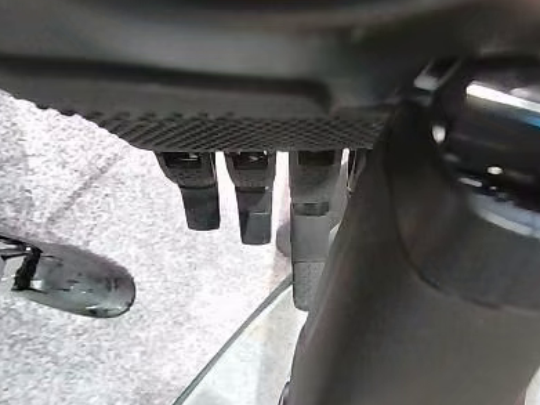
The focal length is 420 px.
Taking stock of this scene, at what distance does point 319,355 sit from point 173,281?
18.86 inches

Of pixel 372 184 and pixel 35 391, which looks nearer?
pixel 372 184

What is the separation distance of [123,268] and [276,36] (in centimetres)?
49.2

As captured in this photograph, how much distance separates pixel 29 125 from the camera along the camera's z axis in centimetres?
48.8

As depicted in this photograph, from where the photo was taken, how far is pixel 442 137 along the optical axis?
5.5 centimetres

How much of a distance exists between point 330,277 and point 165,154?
0.229ft

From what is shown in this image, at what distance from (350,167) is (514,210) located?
0.090 m

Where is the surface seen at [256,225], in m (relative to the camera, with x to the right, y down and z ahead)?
(-0.006, 0.011, 0.190)

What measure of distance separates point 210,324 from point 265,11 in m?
0.520

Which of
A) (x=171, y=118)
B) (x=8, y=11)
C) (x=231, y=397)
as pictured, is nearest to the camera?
(x=8, y=11)

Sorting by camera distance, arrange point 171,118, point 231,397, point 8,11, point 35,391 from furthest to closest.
point 35,391 > point 231,397 > point 171,118 > point 8,11

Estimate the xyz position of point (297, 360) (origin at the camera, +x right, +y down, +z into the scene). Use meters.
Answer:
(0.006, 0.032, 0.081)

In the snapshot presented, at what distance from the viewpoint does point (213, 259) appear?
1.795 ft

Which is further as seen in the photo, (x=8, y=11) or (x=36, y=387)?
(x=36, y=387)

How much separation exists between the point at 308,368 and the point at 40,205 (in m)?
0.489

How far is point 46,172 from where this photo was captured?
1.608ft

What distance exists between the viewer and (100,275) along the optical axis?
470 millimetres

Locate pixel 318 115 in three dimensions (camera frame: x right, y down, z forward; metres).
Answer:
(0.007, -0.013, 0.065)

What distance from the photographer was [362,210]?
2.43 inches

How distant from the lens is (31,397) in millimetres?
448

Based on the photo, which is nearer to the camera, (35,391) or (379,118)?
(379,118)

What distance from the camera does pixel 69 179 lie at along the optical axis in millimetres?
497

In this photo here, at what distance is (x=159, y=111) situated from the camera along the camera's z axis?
6.8 cm
